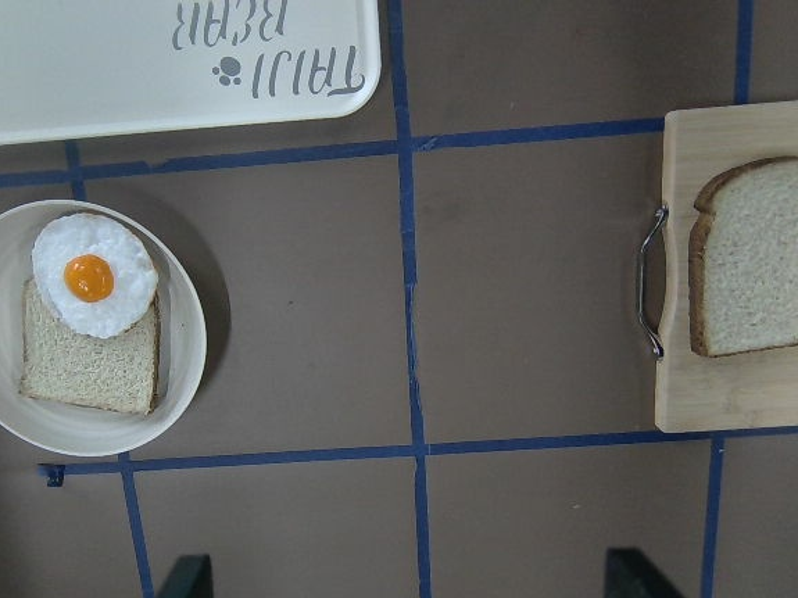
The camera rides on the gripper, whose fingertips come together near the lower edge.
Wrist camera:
Moving straight along its axis, the tool tip reaches the level of the bread at pixel (x=744, y=235) after 30.2 cm.
In the tool frame, the up-or-down offset from the tool line to the bread at pixel (x=744, y=235) is 10.0 cm up.
The TCP must translate sideways to align with the bread at pixel (x=744, y=235), by 26.1 cm right.
